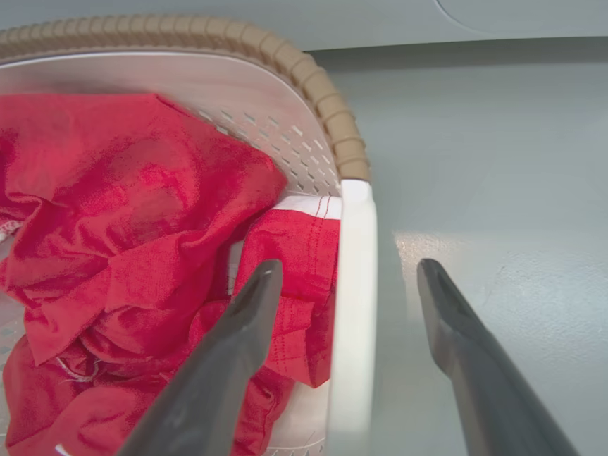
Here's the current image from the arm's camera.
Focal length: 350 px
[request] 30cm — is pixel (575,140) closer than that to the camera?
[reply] yes
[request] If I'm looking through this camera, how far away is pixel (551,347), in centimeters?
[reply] 16.8cm
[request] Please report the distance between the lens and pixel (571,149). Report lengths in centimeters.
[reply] 18.8cm
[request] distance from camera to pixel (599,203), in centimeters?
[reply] 18.4cm
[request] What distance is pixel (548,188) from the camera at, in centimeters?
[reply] 18.6cm
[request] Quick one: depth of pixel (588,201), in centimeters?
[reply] 18.4cm
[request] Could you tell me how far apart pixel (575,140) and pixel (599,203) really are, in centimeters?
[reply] 4.1cm
